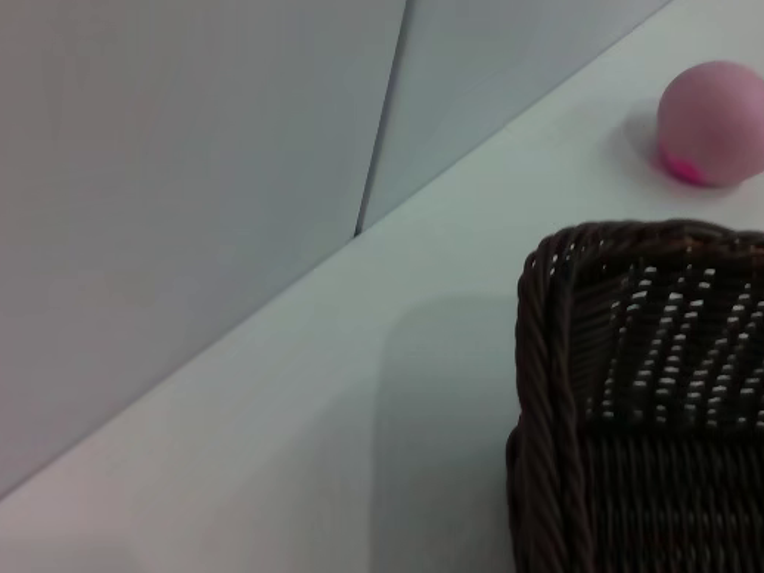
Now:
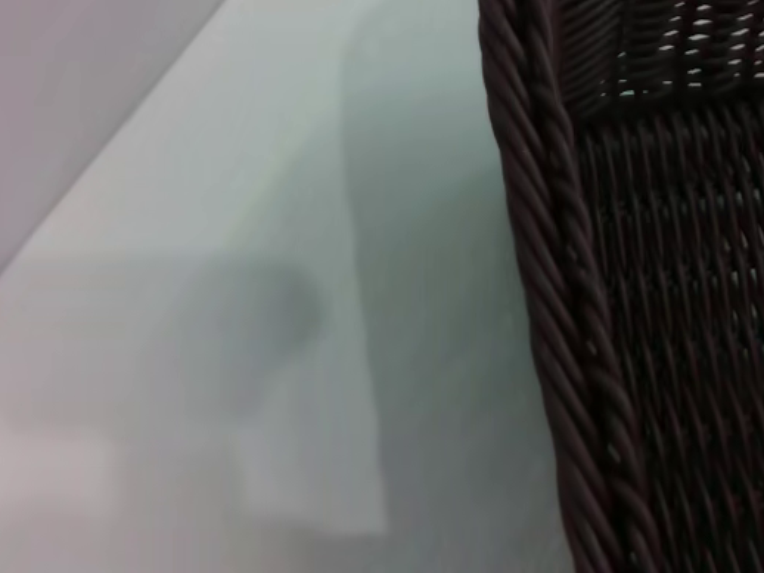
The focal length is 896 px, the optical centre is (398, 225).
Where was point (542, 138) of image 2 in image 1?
[552, 412]
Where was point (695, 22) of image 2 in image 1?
[665, 368]
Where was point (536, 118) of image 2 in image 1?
[549, 398]
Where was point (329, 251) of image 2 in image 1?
[350, 489]
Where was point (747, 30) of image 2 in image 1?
[702, 382]
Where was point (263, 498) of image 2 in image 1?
out of view
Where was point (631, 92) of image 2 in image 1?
[612, 413]
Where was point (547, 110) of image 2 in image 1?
[559, 393]
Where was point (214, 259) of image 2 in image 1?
[255, 475]
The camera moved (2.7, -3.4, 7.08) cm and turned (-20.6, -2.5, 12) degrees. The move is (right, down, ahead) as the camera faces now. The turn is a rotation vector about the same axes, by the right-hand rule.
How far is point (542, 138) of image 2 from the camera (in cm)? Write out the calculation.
In image 1: (552, 412)
Lens distortion: small
Without the rotation = (552, 412) rotated by (20.6, 2.5, -12) degrees = (594, 48)
Shift in y = 48 - 138 = -90 px
Pixels from centre = 48 - 225 = -177 px
Depth = (focal length * move down - pixels from centre * move ahead) / shift = (896 * (-3.4) - (-177) * 7.08) / (-90) = (-3046.4 - (-1253.16)) / (-90) = -1793.24 / (-90) = 19.9 cm
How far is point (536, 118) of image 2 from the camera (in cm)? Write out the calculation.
In image 1: (549, 398)
Lens distortion: small
Without the rotation = (549, 398) rotated by (20.6, 2.5, -12) degrees = (589, 35)
Shift in y = 35 - 118 = -83 px
Pixels from centre = 35 - 225 = -190 px
Depth = (focal length * move down - pixels from centre * move ahead) / shift = (896 * (-3.4) - (-190) * 7.08) / (-83) = (-3046.4 - (-1345.2)) / (-83) = -1701.2 / (-83) = 20.5 cm
